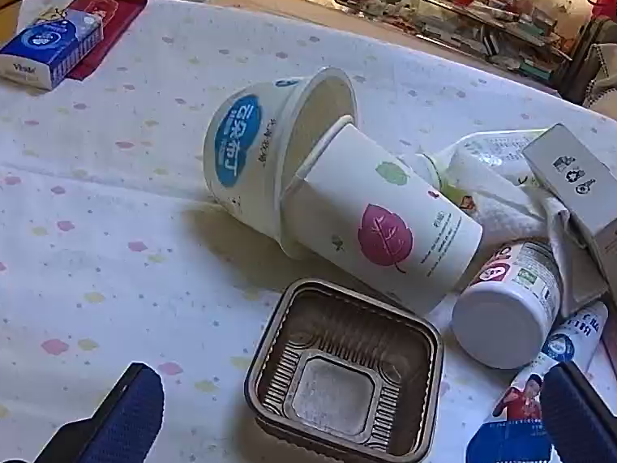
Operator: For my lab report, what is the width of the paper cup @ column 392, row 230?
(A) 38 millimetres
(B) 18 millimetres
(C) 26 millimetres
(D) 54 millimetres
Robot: (D) 54 millimetres
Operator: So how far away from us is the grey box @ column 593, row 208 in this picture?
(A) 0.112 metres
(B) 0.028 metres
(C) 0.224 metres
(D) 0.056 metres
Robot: (C) 0.224 metres
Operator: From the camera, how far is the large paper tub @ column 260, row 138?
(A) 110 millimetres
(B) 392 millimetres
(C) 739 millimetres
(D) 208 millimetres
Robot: (D) 208 millimetres
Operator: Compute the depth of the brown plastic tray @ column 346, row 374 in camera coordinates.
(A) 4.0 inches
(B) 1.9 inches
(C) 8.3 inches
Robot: (C) 8.3 inches
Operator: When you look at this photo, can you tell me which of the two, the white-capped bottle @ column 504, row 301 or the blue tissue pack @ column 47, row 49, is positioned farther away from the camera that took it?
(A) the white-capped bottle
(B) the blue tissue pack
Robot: (B) the blue tissue pack
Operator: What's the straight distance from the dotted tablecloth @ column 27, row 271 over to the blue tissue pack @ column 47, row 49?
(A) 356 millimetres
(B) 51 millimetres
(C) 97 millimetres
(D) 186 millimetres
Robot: (D) 186 millimetres
